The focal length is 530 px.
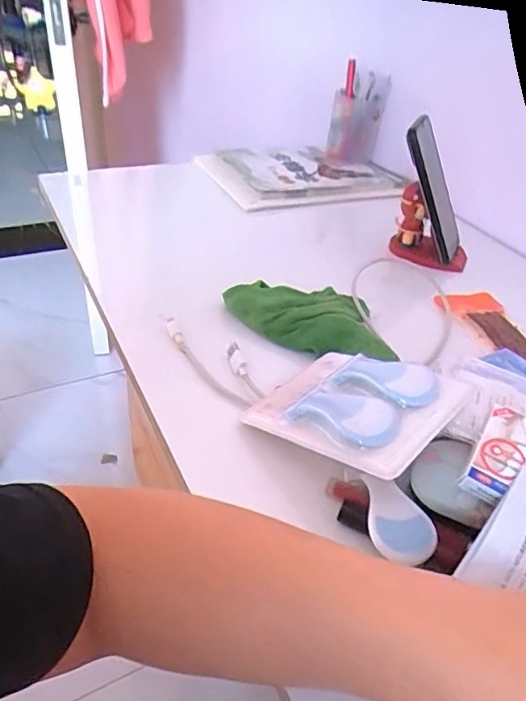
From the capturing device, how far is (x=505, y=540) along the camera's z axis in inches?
10.55

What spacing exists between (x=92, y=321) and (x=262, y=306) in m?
1.00

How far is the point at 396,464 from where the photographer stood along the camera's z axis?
0.31 m

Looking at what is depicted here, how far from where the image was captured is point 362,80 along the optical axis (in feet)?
2.63

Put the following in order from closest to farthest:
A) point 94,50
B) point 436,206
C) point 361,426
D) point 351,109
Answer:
point 361,426 < point 436,206 < point 351,109 < point 94,50

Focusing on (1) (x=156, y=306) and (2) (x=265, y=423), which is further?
(1) (x=156, y=306)

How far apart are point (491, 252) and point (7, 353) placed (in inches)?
48.90

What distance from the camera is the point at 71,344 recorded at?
1.49 m

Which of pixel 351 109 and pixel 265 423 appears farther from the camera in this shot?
pixel 351 109

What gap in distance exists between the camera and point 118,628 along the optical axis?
0.25 metres

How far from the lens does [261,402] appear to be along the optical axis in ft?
1.32

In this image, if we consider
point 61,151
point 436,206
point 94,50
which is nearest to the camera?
point 436,206

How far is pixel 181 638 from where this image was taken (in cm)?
24.0

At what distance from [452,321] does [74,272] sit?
4.536 ft

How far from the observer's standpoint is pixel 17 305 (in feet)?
5.11

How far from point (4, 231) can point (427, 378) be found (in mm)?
2064

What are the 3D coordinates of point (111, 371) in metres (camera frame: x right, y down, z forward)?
(-0.412, 0.056, 1.441)

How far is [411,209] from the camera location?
0.61 meters

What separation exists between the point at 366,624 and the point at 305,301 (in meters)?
0.31

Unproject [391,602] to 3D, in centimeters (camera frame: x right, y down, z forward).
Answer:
(5.4, 10.6, 22.2)

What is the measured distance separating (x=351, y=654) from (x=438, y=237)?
529 millimetres

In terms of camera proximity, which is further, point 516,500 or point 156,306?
point 156,306

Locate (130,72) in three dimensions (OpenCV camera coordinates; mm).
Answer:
(-332, -695, 1322)
